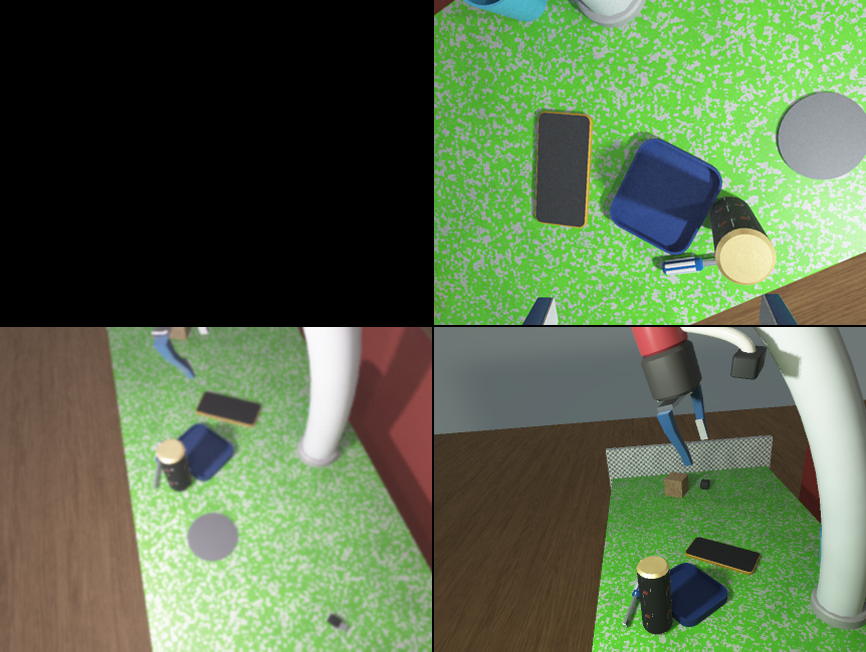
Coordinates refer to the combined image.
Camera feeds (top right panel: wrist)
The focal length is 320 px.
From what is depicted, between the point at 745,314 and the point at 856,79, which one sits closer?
the point at 856,79

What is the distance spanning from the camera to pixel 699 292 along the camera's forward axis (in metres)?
0.44

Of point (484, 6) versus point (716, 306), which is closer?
point (484, 6)

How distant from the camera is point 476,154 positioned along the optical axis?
0.46m

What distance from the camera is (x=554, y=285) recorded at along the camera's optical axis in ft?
1.54

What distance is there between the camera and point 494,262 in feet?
1.57

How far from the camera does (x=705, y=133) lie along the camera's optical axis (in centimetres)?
41.1

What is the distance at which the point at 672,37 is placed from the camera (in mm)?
403

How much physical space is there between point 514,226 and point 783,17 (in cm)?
44.8

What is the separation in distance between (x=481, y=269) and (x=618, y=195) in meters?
0.25

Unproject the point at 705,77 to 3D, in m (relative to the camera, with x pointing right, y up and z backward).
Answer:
(0.068, 0.106, -0.403)

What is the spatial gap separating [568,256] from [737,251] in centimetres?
26.5

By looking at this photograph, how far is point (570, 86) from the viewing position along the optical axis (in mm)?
429

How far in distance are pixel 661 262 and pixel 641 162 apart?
0.14 metres

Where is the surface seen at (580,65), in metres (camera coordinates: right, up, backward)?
(-0.091, 0.127, -0.424)

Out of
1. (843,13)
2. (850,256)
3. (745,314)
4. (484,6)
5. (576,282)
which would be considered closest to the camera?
(484,6)

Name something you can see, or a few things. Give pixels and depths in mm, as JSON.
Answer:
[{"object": "coaster", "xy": [823, 136], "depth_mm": 388}, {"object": "tray", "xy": [665, 195], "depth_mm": 426}, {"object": "screwdriver", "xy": [686, 264], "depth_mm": 418}, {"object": "phone", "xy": [563, 168], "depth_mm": 436}, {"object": "can", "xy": [740, 242], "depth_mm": 287}]

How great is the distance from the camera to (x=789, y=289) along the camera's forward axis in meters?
1.25
